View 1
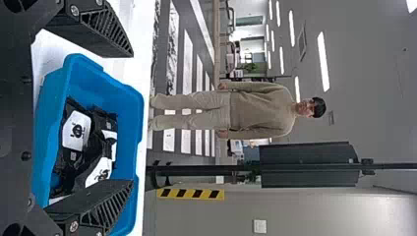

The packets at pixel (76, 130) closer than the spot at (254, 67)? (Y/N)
Y
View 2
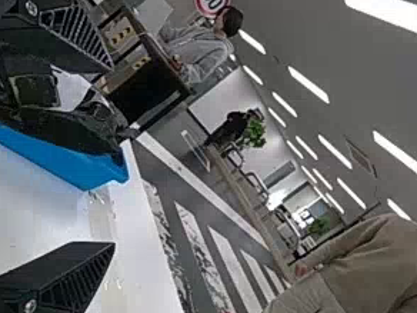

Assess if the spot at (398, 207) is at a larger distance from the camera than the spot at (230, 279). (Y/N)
Y
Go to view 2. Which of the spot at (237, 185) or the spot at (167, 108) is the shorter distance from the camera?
The spot at (167, 108)
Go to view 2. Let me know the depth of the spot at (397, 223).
1.71 meters
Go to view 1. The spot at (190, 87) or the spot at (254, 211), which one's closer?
The spot at (254, 211)
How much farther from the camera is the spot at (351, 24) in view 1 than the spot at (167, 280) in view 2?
2.74 meters
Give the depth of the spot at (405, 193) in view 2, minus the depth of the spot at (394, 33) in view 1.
2.62 meters
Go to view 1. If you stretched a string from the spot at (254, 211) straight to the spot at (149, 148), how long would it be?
1.32 meters
